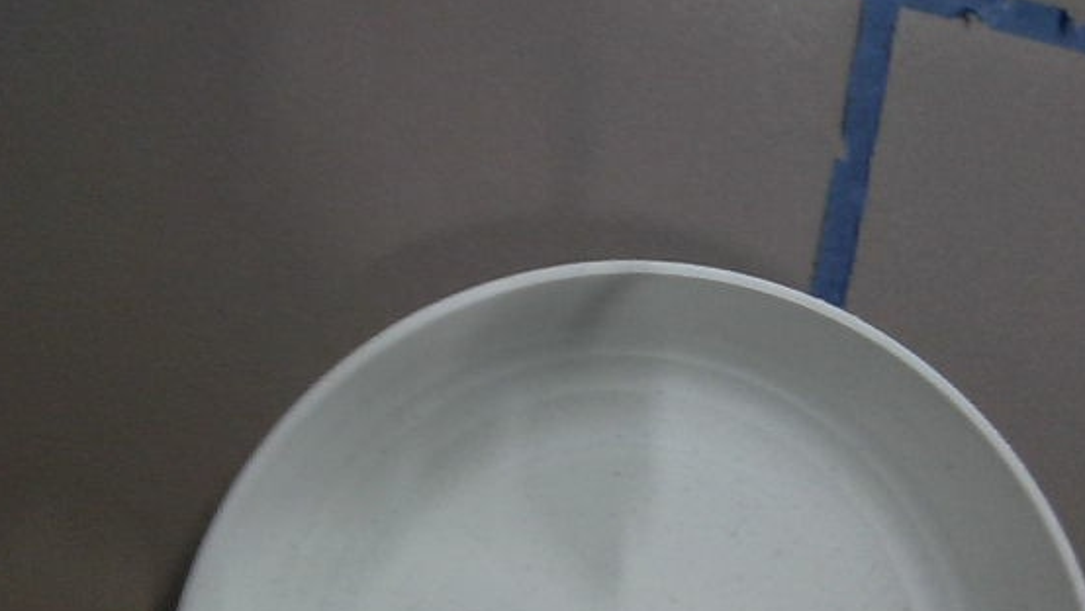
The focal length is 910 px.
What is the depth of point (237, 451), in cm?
21.7
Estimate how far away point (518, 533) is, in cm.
21.7
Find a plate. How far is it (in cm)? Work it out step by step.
Pixel: (345, 504)
Edges: (210, 527), (1060, 527)
Size in the image = 1060 - 210 = 850 px
Actual size: about 19.2 cm
Distance = focal length * actual size / size in the image = 910 * 19.2 / 850 = 20.6 cm
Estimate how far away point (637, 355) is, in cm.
21.8
